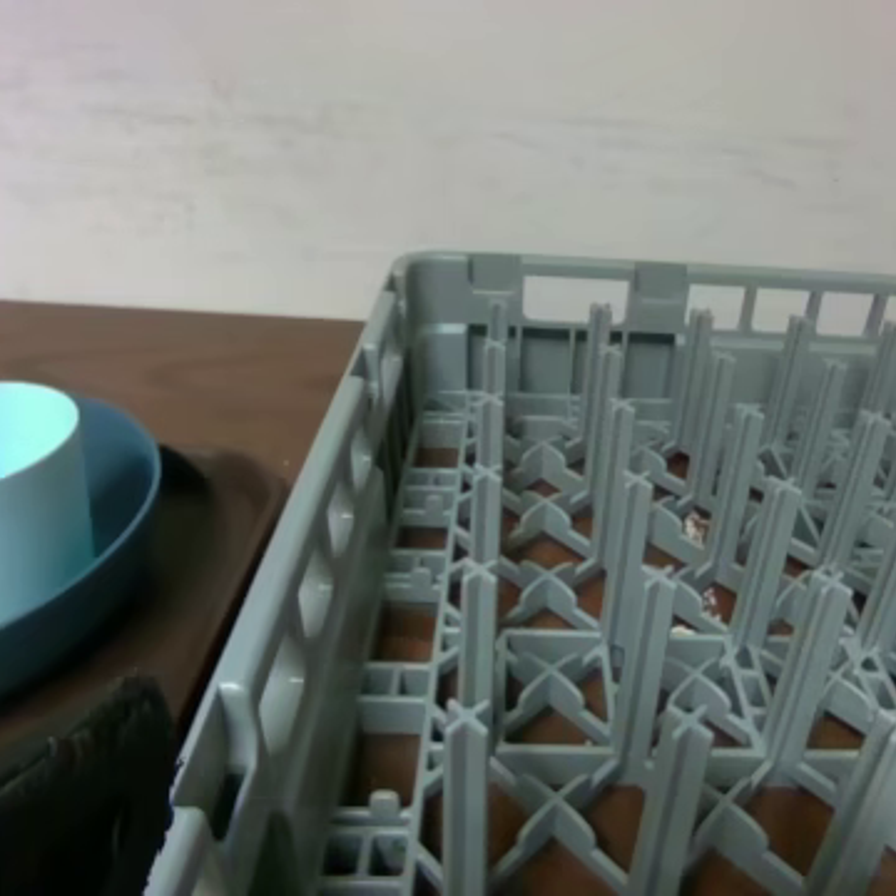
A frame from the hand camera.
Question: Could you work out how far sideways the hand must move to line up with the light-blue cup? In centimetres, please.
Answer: left 18.9

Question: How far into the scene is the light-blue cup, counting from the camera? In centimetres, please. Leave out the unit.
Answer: 27.4

